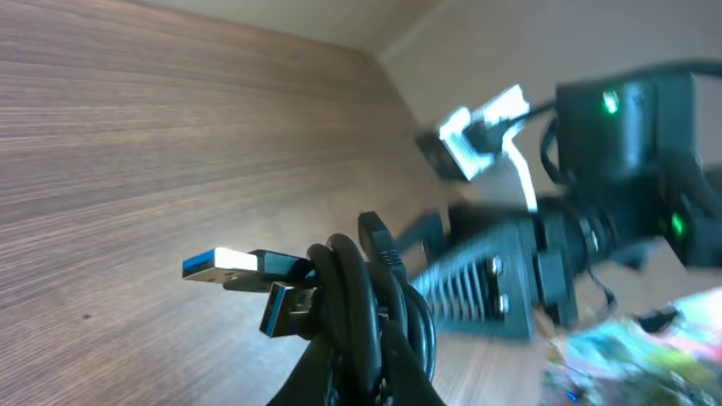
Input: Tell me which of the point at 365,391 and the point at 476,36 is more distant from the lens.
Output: The point at 476,36.
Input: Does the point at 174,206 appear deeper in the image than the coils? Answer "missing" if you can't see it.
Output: Yes.
